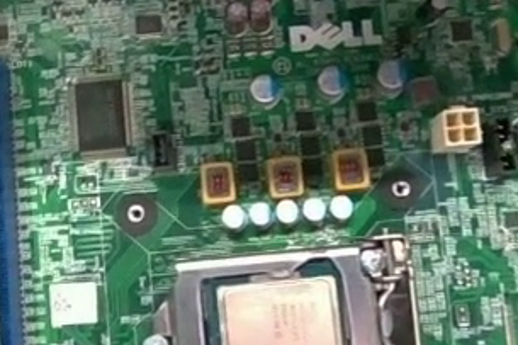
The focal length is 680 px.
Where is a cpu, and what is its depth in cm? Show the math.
Location: (277, 337)
Endpoints: (221, 342), (341, 331)
Size in the image = √((341 − 221)² + (342 − 331)²) = 121 px
Physical size ≈ 3.3 cm
Depth = focal length × physical size ÷ size in the image = 680 × 3.3 ÷ 121 = 18.5 cm
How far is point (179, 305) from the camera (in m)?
0.187
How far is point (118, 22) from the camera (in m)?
0.198
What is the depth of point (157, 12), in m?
0.198
